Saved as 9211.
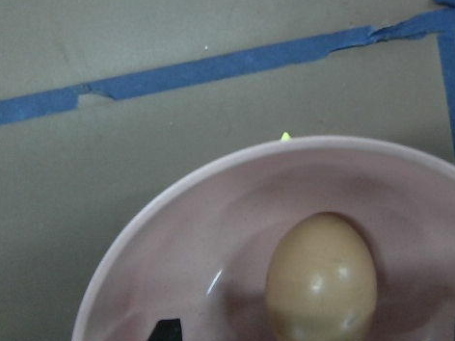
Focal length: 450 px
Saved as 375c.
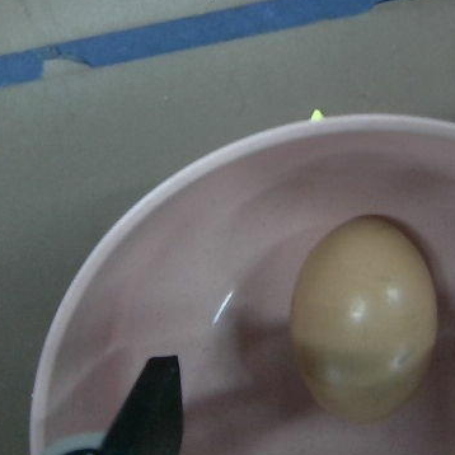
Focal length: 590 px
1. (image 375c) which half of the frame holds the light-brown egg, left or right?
Right
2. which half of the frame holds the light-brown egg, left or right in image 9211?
Right
